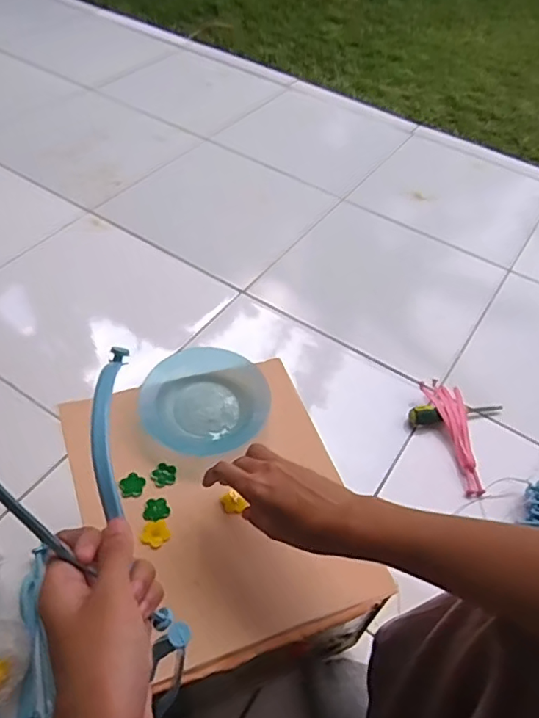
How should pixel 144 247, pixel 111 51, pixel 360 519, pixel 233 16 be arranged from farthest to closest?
1. pixel 233 16
2. pixel 111 51
3. pixel 144 247
4. pixel 360 519

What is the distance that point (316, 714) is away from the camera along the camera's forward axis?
1.981 ft

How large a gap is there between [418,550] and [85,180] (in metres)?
1.112

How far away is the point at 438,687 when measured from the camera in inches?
15.39

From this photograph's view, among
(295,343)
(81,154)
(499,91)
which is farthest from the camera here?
(499,91)

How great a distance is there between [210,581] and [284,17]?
243.3 centimetres

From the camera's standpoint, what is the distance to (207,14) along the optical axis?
2.223 m

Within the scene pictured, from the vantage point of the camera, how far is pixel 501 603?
328 millimetres

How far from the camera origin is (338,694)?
0.611 metres

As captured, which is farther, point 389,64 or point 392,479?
point 389,64

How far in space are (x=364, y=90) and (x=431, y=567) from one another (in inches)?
80.31

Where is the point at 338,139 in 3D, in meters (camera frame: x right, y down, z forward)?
(0.186, -0.593, 1.510)

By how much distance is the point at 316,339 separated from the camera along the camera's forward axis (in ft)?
3.135

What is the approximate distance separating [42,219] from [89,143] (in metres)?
0.211

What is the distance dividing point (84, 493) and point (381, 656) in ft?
1.056

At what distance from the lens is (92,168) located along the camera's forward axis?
121.6 centimetres

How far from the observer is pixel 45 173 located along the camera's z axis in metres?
1.208

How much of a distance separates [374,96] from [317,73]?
0.240m

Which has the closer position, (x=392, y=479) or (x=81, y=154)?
(x=392, y=479)

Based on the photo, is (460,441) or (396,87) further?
(396,87)

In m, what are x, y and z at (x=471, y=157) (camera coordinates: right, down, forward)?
(0.505, -0.505, 1.396)

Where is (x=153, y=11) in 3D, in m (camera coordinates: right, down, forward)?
(-0.456, -1.363, 2.187)

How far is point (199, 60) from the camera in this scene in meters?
1.609
